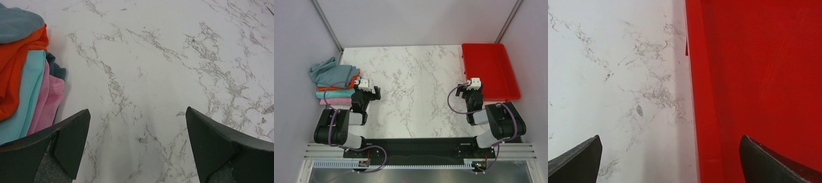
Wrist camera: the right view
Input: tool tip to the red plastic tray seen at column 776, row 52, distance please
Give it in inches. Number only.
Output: 8.0
